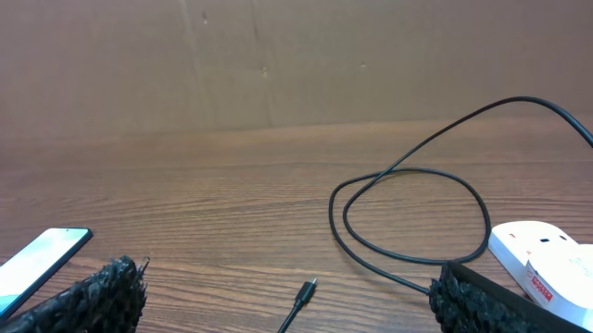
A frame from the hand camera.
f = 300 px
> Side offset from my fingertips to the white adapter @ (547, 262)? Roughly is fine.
right by 0.20 m
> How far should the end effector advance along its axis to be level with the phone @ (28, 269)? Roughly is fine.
approx. 0.19 m
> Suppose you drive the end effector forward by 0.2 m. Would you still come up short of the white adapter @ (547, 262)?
no
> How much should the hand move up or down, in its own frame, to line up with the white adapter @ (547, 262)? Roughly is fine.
down by 0.10 m
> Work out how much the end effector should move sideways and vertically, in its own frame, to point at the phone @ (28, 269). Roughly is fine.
left by 0.31 m, then down by 0.19 m
